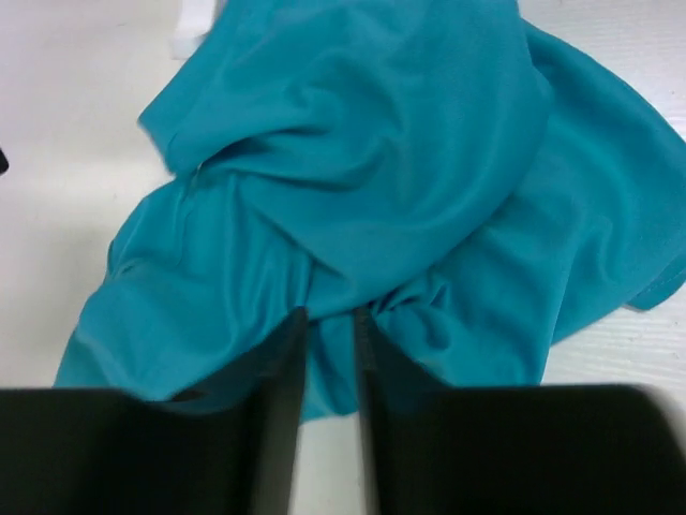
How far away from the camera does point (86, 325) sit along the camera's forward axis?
23.2cm

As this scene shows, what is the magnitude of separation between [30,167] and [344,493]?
14.81 inches

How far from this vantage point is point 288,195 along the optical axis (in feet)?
0.750

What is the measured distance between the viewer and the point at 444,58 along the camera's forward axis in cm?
18.8

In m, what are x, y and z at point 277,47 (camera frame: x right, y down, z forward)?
(-0.037, -0.116, 0.230)

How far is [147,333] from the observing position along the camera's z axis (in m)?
0.233

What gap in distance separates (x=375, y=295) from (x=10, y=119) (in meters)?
0.402

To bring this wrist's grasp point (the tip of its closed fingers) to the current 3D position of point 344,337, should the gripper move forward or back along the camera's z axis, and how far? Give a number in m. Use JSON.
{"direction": "forward", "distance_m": 0.068}

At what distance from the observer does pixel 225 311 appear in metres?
0.231

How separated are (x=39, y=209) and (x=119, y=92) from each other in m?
0.124

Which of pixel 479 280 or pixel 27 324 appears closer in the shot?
pixel 479 280

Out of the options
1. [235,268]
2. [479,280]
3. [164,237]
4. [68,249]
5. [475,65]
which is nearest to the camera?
[475,65]

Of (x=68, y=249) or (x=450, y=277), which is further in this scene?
(x=68, y=249)

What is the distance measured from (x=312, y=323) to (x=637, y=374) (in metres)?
0.162

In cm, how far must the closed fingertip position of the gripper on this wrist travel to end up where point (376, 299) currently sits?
7.2

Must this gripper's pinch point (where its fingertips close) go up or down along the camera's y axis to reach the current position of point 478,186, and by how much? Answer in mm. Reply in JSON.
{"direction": "up", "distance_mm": 53}

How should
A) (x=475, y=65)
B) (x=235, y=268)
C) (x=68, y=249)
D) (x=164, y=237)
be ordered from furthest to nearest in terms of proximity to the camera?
(x=68, y=249), (x=164, y=237), (x=235, y=268), (x=475, y=65)

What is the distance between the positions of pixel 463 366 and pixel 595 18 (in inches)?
7.82

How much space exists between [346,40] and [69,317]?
0.300m

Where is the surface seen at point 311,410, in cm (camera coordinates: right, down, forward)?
(-1.9, 8.5, 24.0)

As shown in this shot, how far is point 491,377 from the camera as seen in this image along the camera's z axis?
0.671ft

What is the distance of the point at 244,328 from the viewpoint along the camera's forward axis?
0.227 metres

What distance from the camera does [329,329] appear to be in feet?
0.725

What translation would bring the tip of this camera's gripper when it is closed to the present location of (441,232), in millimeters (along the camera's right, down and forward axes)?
(49, -32, 45)

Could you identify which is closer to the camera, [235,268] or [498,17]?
[498,17]

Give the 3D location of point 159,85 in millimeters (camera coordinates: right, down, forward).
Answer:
(-146, -137, 329)

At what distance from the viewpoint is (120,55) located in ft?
1.142
